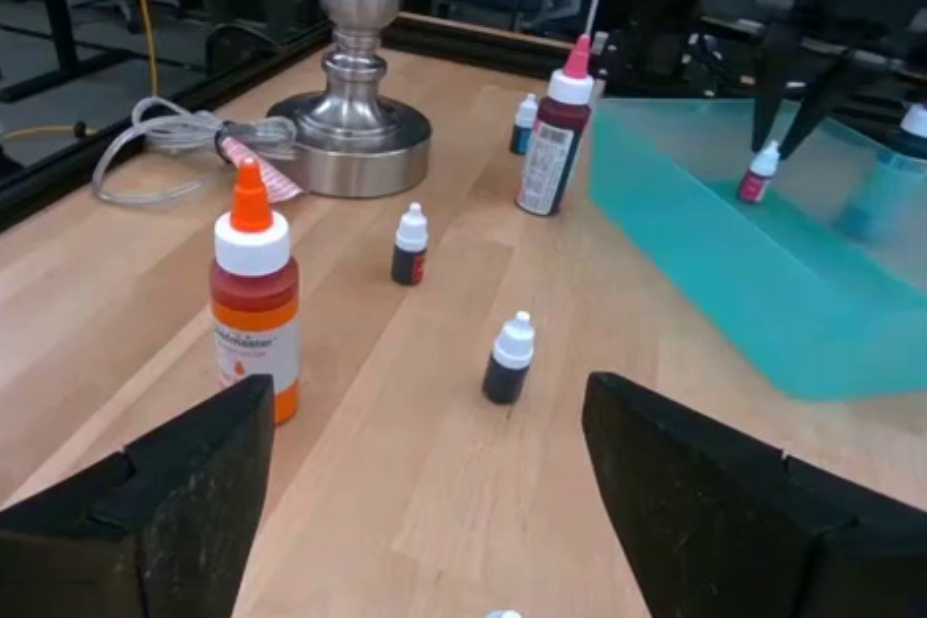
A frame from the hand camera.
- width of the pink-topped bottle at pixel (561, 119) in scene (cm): 3.2
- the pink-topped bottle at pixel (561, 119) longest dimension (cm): 11.9
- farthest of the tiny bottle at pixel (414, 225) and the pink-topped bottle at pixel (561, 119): pink-topped bottle
